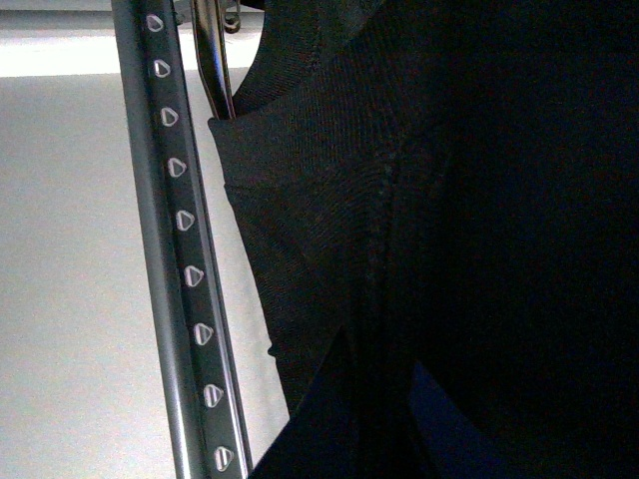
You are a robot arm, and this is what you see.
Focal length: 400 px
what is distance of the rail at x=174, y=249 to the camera 34.8 cm, roughly.
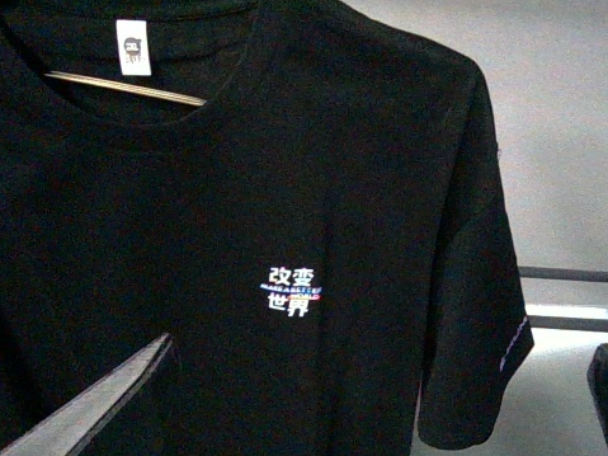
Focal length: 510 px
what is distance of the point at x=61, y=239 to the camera 33.5 cm, roughly.
